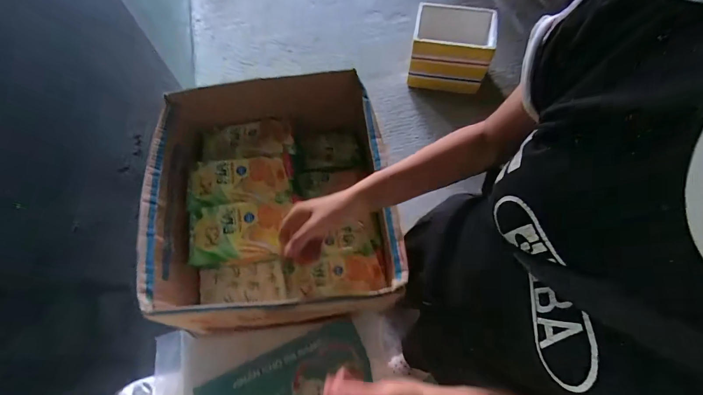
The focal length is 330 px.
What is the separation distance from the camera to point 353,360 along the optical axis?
524 mm

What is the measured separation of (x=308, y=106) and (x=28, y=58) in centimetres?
135.1

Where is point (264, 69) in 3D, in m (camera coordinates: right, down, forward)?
(-0.495, -0.726, 1.846)

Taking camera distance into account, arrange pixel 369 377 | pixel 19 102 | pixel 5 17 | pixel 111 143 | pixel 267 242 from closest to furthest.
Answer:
1. pixel 369 377
2. pixel 267 242
3. pixel 5 17
4. pixel 19 102
5. pixel 111 143

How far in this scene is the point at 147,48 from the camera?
1.400 meters

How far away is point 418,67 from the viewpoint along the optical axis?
1.685 m

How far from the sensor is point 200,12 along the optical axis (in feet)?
7.006

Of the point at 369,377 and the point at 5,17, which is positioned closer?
the point at 369,377

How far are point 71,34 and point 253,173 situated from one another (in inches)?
48.20

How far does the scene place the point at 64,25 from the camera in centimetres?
123.8

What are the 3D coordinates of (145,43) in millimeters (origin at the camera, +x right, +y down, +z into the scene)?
(-872, -651, 1378)

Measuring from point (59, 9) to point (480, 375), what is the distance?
1.719 metres

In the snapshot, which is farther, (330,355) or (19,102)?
(19,102)

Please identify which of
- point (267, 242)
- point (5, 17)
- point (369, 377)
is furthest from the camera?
point (5, 17)

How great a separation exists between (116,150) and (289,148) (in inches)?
58.57

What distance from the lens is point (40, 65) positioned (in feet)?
4.283

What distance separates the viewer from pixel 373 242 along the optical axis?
0.673 meters

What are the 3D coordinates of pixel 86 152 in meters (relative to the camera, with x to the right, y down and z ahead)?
(-1.314, -0.225, 1.617)

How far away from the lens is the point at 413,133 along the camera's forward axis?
1711 millimetres

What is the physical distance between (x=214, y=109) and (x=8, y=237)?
3.993 feet

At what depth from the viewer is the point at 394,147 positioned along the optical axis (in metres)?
1.631

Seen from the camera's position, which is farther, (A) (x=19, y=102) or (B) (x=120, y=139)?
(B) (x=120, y=139)

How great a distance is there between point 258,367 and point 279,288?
0.149m
